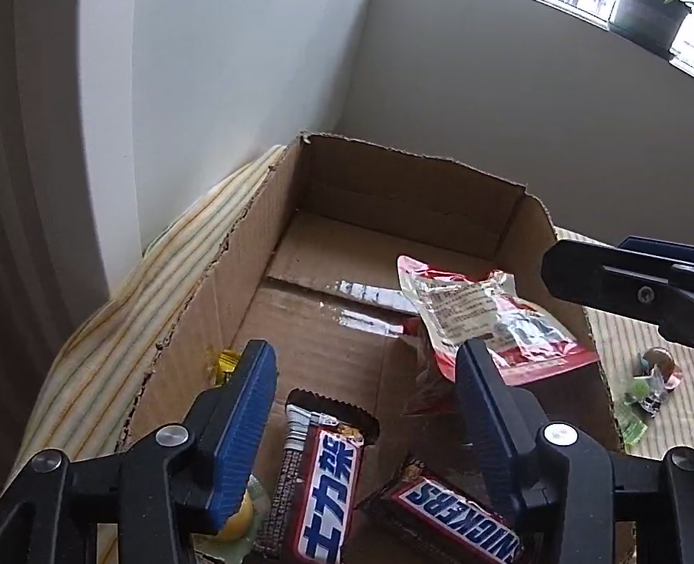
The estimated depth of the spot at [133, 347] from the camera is 0.194 m.
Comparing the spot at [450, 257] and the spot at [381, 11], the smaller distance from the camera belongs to the spot at [450, 257].
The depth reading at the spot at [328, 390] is 0.209 m.
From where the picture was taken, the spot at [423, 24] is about 0.636 m away.
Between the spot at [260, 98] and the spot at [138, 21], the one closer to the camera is the spot at [138, 21].
